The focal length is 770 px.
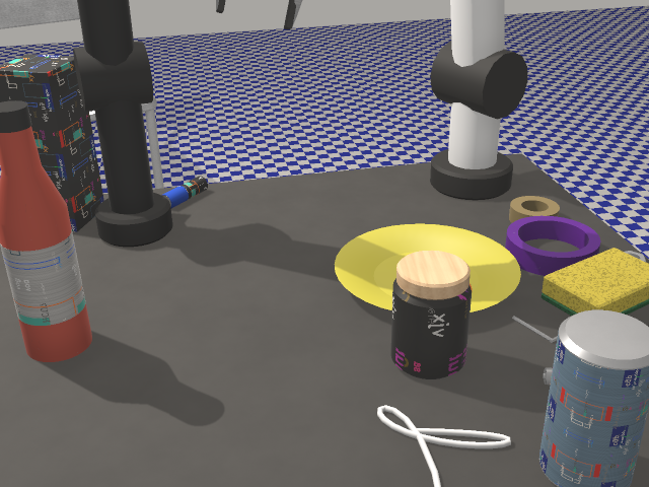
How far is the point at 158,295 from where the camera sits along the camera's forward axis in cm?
79.6

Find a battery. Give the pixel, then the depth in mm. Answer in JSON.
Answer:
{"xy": [186, 191], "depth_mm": 989}

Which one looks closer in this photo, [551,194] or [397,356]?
[397,356]

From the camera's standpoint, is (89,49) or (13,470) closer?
(13,470)

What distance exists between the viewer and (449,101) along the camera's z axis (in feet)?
3.214

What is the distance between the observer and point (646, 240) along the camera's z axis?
2.451 m

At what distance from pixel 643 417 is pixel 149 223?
57.2 cm

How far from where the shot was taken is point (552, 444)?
0.544 meters

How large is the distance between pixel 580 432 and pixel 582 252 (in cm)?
33.4

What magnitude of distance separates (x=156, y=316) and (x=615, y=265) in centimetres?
46.6

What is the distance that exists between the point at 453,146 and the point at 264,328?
0.397 m

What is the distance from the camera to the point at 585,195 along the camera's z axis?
2.765 m

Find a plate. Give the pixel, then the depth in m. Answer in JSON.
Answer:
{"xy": [388, 245], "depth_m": 0.864}

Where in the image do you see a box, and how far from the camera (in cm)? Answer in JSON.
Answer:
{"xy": [58, 128], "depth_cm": 86.6}

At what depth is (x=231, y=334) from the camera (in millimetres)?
732

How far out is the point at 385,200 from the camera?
994mm

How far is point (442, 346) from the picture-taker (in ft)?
2.111

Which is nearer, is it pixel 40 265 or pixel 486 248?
pixel 40 265

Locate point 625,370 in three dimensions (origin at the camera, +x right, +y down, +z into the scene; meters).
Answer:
(0.190, 0.081, 0.486)

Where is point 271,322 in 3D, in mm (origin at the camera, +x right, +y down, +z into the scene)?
(-52, 77, 749)
